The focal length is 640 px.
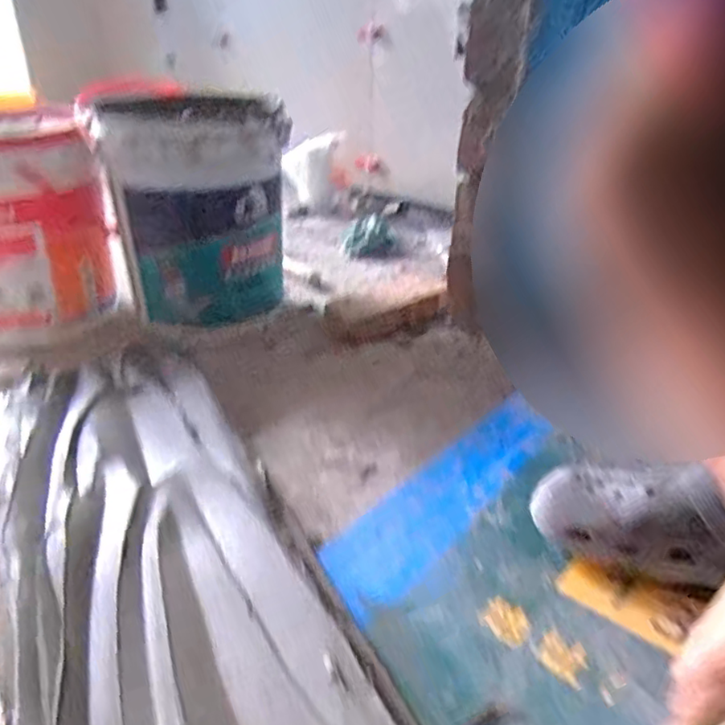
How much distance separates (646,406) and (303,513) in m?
0.405

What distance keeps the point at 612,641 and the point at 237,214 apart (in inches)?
30.95

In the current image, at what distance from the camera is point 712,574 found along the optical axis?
0.498 meters

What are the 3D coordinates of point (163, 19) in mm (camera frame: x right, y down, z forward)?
(-342, -588, 1095)

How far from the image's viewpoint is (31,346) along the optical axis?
1.058 m

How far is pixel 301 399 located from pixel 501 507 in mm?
381

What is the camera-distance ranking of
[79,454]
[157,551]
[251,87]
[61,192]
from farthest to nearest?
[251,87]
[61,192]
[79,454]
[157,551]

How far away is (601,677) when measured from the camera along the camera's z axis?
18.03 inches

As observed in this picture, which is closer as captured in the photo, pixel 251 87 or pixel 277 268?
pixel 277 268

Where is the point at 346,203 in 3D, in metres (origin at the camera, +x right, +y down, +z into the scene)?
(-0.047, -0.451, 1.813)

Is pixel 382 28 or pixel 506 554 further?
pixel 382 28

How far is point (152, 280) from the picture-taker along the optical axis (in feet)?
3.355

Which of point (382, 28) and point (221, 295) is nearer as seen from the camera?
point (221, 295)

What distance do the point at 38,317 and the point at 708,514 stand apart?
0.969 meters

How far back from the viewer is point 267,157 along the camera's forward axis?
1019 mm

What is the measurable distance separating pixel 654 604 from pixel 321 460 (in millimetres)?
369

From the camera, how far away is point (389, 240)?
4.921 ft

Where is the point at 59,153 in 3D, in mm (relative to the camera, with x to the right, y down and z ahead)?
(-443, -306, 933)

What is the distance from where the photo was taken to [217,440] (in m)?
0.684

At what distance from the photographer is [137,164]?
36.98 inches

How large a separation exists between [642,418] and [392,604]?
1.271ft

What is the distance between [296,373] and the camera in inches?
38.45

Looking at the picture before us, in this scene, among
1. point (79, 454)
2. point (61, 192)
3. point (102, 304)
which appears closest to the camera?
point (79, 454)
